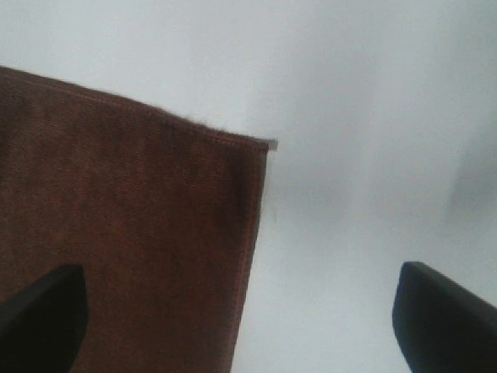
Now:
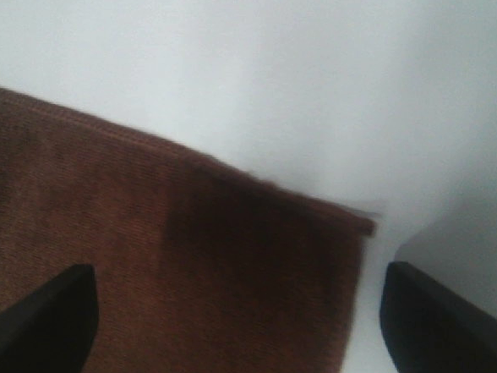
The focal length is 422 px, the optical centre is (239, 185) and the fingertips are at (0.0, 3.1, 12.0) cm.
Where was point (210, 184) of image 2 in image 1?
[159, 128]
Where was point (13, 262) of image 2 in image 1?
[11, 204]
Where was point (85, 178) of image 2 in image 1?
[67, 132]
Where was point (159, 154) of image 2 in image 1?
[121, 109]
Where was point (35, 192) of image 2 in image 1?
[28, 146]
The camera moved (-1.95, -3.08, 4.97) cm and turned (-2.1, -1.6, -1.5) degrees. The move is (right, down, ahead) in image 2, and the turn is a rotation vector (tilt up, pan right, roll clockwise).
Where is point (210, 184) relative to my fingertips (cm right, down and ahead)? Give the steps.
In image 1: (159, 128)
Lens distortion: small
Corrected for the turn = (159, 128) rotated by (2.1, 1.6, 1.5) degrees = (172, 111)
Parallax in y = 111 - 184 = -73 px
Pixels from centre = 111 - 185 = -74 px
Depth = (focal length × move down - pixels from centre × move ahead) / parallax = (422 × (-3.08) - (-74) × 4.97) / (-73) = (-1299.76 - (-367.78)) / (-73) = -931.98 / (-73) = 12.8 cm
Right of the camera = (x - centre x) × depth / focal length = (210 - 239) × 12.8 / 422 = -0.9 cm
Down from the camera = (y - centre y) × depth / focal length = (184 - 185) × 12.8 / 422 = 0.0 cm
Offset = (right, down, depth) - fingertips = (-0.9, 0.0, 12.8) - (0.0, 3.1, 12.0) = (-0.9, -3.1, 0.8) cm
Would the fingertips close on that exact spot? no
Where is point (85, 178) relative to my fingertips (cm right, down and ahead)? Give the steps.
In image 1: (67, 132)
Lens distortion: small
Corrected for the turn = (67, 132) rotated by (2.1, 1.6, 1.5) degrees = (81, 113)
Parallax in y = 113 - 178 = -65 px
Pixels from centre = 113 - 185 = -72 px
Depth = (focal length × move down - pixels from centre × move ahead) / parallax = (422 × (-3.08) - (-72) × 4.97) / (-65) = (-1299.76 - (-357.84)) / (-65) = -941.92 / (-65) = 14.5 cm
Right of the camera = (x - centre x) × depth / focal length = (85 - 239) × 14.5 / 422 = -5.3 cm
Down from the camera = (y - centre y) × depth / focal length = (178 - 185) × 14.5 / 422 = -0.2 cm
Offset = (right, down, depth) - fingertips = (-5.3, -0.2, 14.5) - (0.0, 3.1, 12.0) = (-5.3, -3.3, 2.5) cm
Would the fingertips close on that exact spot? no
